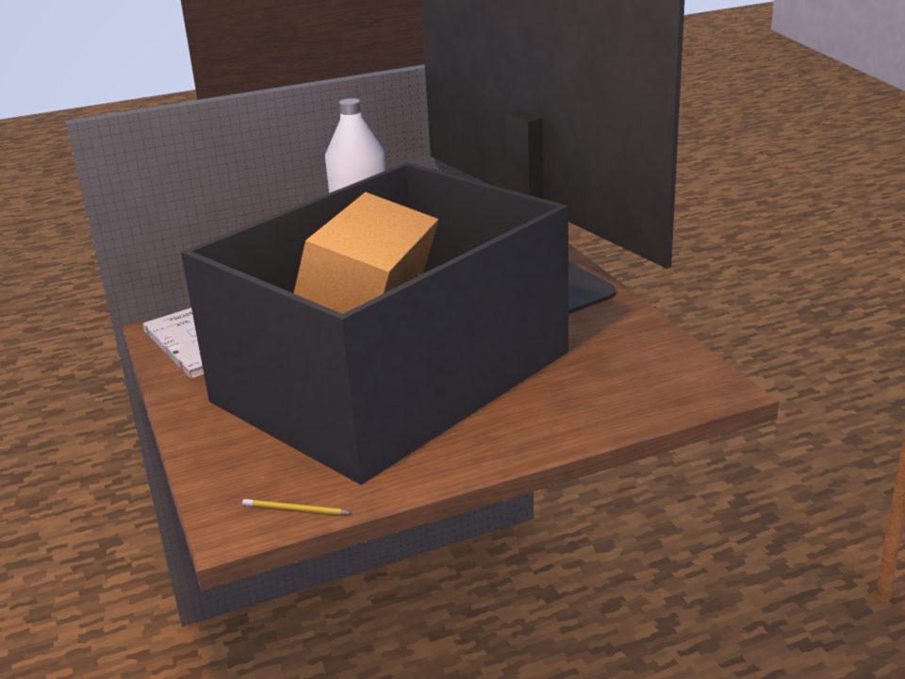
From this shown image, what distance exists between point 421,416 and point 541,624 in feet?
2.98

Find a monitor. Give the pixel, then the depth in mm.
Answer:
(564, 111), 1504 mm

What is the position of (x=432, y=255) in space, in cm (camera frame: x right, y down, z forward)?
(-3.1, -12.7, 162.2)

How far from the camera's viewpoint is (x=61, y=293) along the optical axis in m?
3.50

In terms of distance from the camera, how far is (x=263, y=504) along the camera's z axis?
1.23 meters

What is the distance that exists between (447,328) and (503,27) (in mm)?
521

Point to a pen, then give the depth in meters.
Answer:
(294, 507), 1.224 meters

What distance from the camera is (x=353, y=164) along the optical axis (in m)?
1.57

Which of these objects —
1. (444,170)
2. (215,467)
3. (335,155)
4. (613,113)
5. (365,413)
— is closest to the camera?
(365,413)

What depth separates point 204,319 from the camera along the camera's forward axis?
1.37 metres

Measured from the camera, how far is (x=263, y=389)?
1.33 metres

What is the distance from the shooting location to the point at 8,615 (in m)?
2.17

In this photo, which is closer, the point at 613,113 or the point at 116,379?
the point at 613,113

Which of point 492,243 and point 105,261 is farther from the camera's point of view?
point 105,261

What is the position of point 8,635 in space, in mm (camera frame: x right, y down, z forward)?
(-875, 582, 2120)

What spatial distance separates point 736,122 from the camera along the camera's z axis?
4.69 m

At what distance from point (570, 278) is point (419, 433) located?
1.620 ft

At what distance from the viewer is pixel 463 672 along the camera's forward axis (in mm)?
1971

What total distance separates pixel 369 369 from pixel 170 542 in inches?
38.53
